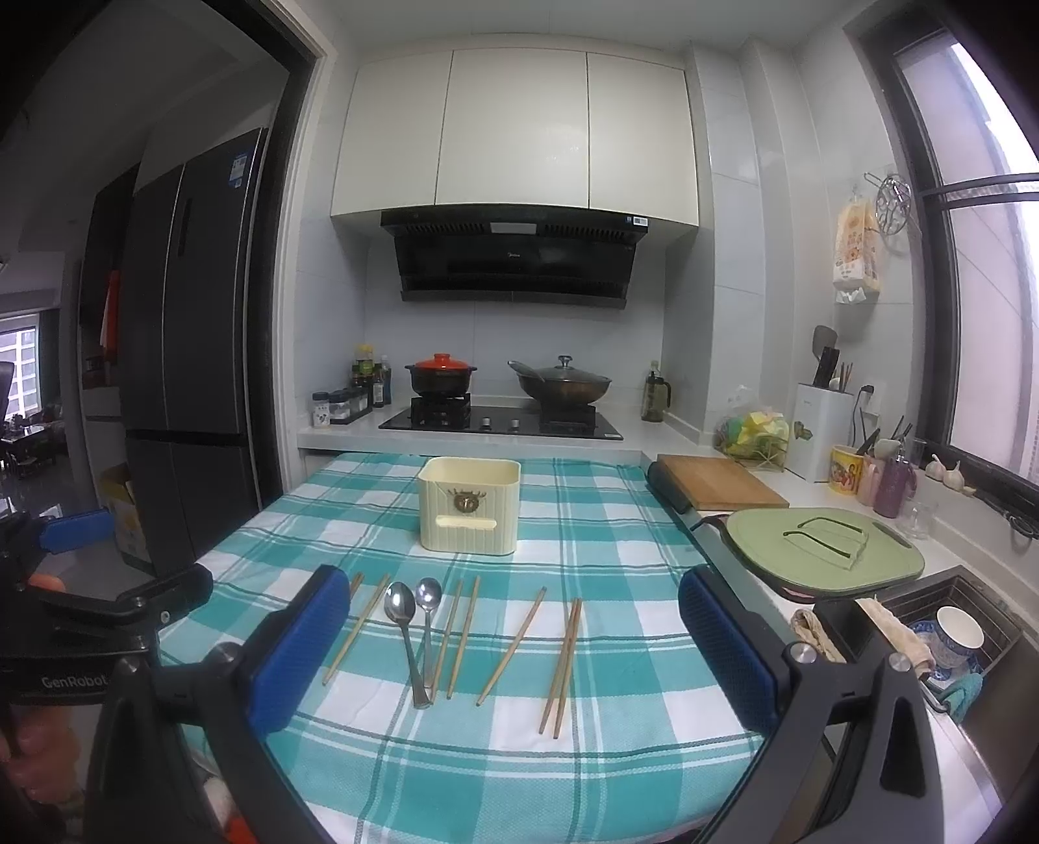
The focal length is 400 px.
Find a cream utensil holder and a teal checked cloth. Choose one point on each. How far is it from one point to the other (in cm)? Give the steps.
Cream utensil holder: pixel (467, 496), depth ≈ 61.0 cm
Teal checked cloth: pixel (650, 748), depth ≈ 27.7 cm
Gap in the image plane ≈ 28.5 cm
Depth gap = 61.0 - 27.7 = 33.3 cm
Distance = sqrt(gap in the image plane^2 + depth gap^2) = sqrt(28.5^2 + 33.3^2) = 43.8 cm
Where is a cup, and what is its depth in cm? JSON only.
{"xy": [845, 464], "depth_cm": 74.2}
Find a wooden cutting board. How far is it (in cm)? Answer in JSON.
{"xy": [712, 482], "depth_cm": 77.0}
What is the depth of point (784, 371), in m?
0.959
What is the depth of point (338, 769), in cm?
23.8
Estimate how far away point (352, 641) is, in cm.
41.0
